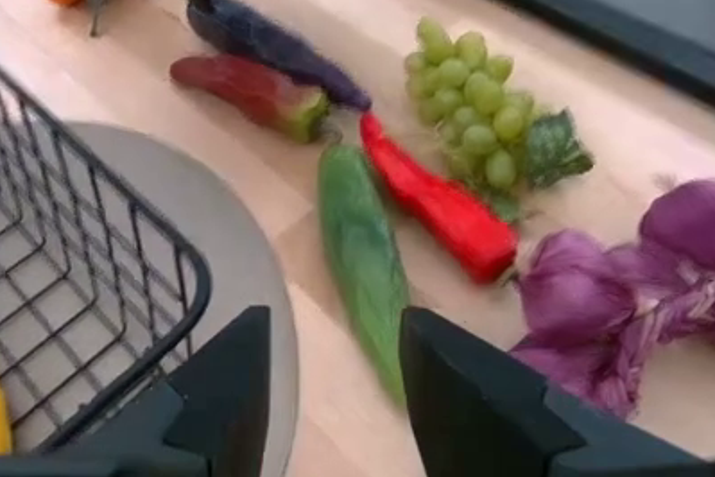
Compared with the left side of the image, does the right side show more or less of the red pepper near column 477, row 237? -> more
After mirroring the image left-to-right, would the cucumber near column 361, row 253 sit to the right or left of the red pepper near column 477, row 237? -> right
